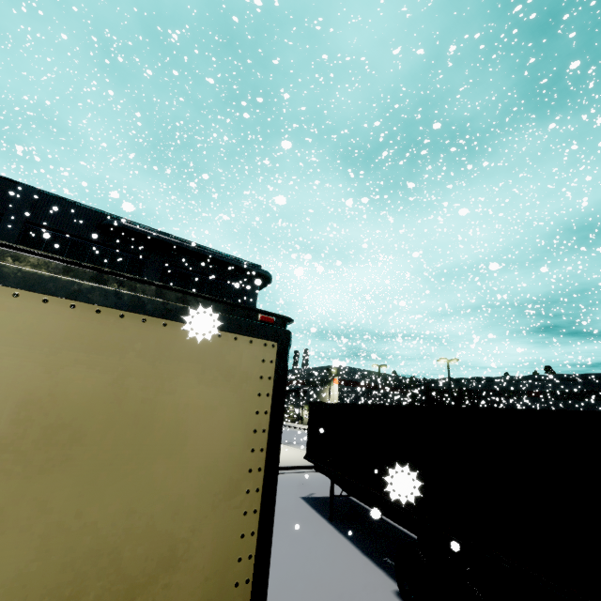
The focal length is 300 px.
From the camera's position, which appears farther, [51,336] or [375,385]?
[375,385]

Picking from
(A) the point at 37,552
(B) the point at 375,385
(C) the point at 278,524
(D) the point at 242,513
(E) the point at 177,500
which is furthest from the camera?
(B) the point at 375,385

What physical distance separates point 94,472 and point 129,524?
331 millimetres

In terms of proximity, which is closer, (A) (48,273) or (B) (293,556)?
(A) (48,273)

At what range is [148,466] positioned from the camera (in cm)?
168

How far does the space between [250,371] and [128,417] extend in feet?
2.56

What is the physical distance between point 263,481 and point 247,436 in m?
0.32

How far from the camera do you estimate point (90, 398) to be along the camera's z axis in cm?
161

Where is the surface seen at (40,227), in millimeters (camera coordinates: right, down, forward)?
(-16404, -4598, 18984)

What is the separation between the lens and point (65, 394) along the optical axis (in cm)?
155

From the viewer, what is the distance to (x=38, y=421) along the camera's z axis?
1.47m

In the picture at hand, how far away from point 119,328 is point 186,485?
100 centimetres

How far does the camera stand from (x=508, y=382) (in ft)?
167

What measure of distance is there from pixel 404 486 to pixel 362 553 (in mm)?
8112

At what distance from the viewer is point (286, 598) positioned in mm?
5586

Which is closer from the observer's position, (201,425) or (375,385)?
(201,425)

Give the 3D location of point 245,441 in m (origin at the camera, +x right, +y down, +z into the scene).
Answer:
(-0.37, 0.95, 2.01)

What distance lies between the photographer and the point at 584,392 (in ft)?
141

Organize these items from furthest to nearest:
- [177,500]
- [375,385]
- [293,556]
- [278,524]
1. [375,385]
2. [278,524]
3. [293,556]
4. [177,500]

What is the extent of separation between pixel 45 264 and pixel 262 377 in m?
1.46

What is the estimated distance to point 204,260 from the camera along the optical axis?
23562mm

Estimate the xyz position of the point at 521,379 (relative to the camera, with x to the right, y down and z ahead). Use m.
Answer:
(36.34, 13.04, 49.38)

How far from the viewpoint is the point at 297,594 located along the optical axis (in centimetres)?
572
